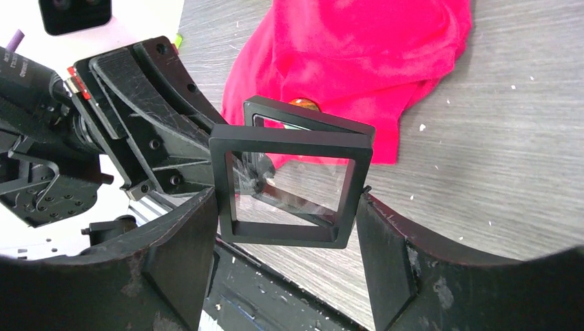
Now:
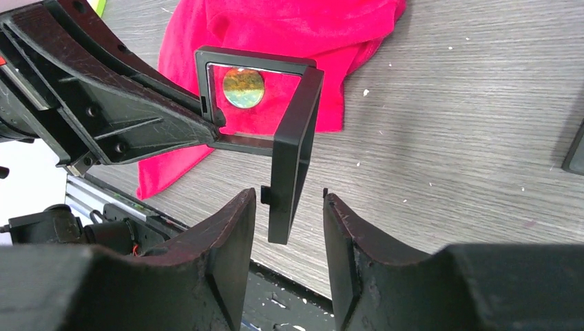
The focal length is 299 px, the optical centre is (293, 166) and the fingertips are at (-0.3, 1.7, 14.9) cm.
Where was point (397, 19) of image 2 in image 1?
[456, 59]
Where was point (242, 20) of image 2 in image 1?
[306, 58]
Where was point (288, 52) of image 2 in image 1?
[349, 87]
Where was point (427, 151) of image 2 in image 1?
[487, 189]
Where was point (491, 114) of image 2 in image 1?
[560, 155]
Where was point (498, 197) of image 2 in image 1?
[570, 243]
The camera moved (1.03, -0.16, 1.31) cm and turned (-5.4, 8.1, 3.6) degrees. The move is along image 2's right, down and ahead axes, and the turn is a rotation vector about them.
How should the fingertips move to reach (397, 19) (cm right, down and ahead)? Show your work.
In image 1: (456, 59)
Lens distortion: small
With the camera's turn undone = (456, 59) rotated by (5.4, -8.1, -3.6) degrees = (402, 25)
Parallax in y = 25 - 19 = 6 px, too small to triangulate
Depth by eye ≈ 23.7 cm
Right of the camera ≈ 8.3 cm
Down from the camera ≈ -11.8 cm
From the fingertips = (right, down, depth) - fingertips = (8.3, -11.8, 23.7) - (-0.3, 1.7, 14.9) = (8.6, -13.5, 8.8) cm
If I closed now, would that point be between the fingertips? no
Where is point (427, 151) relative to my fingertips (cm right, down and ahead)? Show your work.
In image 1: (487, 189)
Lens distortion: small
With the camera's turn undone = (487, 189) rotated by (5.4, -8.1, -3.6) degrees = (432, 150)
Parallax in x = 432 - 427 = 5 px, too small to triangulate
Depth by eye ≈ 22.8 cm
Right of the camera = (x - centre x) * depth / focal length = (427 - 293) * 22.8 / 299 = 10.2 cm
Down from the camera = (y - centre y) * depth / focal length = (151 - 166) * 22.8 / 299 = -1.1 cm
From the fingertips = (right, down, depth) - fingertips = (10.2, -1.1, 22.8) - (-0.3, 1.7, 14.9) = (10.5, -2.8, 7.9) cm
If I closed now, would that point be between the fingertips? no
